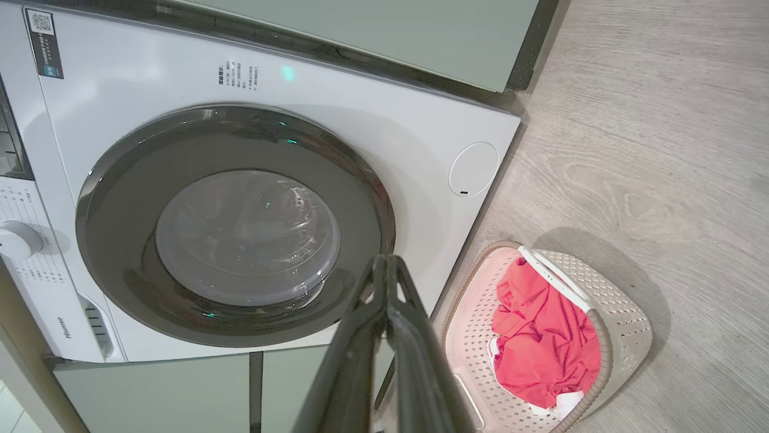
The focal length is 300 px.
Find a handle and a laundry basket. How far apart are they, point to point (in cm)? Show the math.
Handle: pixel (545, 268), depth ≈ 36.3 cm
Laundry basket: pixel (503, 414), depth ≈ 47.1 cm
Difference in the image plane ≈ 25.7 cm
Depth difference = 47.1 - 36.3 = 10.8 cm
Straight-line distance = sqrt(difference in the image plane^2 + depth difference^2) = sqrt(25.7^2 + 10.8^2) = 27.9 cm
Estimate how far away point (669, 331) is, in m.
0.36
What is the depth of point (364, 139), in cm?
48.6
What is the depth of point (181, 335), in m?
0.55
